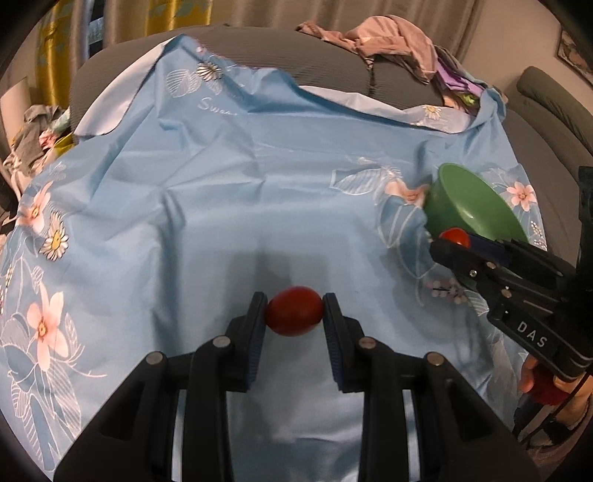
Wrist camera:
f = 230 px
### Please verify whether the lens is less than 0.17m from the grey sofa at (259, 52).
No

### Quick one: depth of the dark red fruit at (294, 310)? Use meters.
0.10m

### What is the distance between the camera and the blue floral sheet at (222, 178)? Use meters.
0.22m

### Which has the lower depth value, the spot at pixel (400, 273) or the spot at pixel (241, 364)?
The spot at pixel (241, 364)

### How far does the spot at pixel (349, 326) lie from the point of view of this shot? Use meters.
0.09m

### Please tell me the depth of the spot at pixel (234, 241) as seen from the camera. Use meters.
0.22m

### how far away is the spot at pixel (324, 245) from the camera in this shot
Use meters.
0.24m

